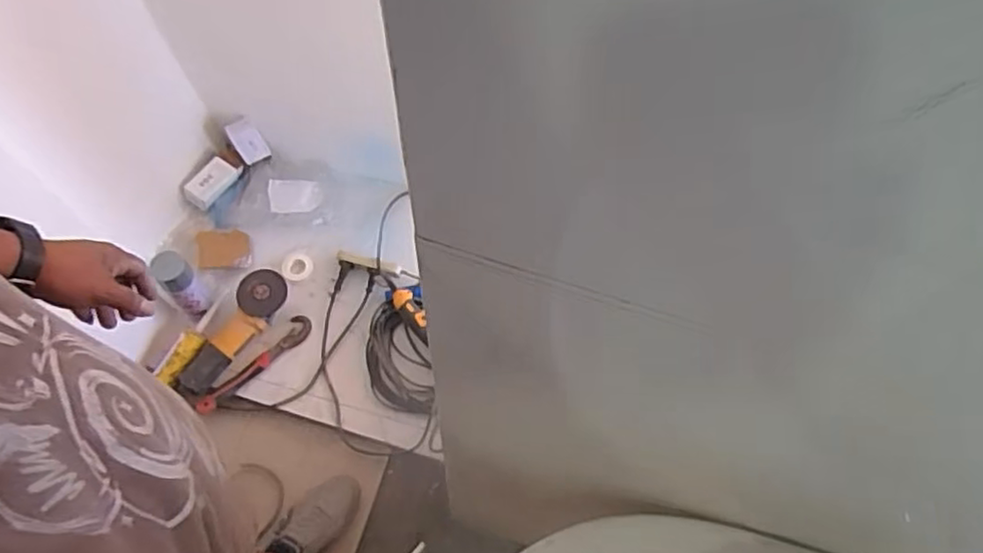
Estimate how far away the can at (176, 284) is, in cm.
130.8
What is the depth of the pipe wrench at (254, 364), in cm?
136.6
